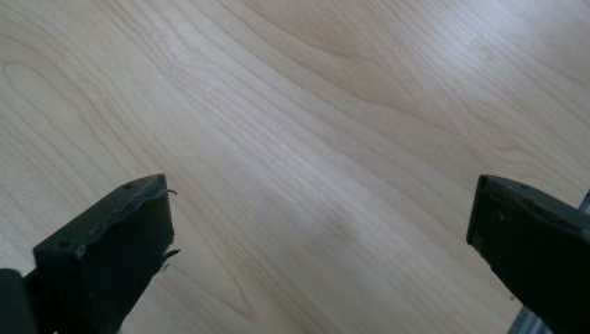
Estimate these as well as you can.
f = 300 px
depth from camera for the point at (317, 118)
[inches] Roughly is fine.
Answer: Around 6 in.
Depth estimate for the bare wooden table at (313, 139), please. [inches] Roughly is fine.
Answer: Around 6 in.
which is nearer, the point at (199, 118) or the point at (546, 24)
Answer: The point at (199, 118).
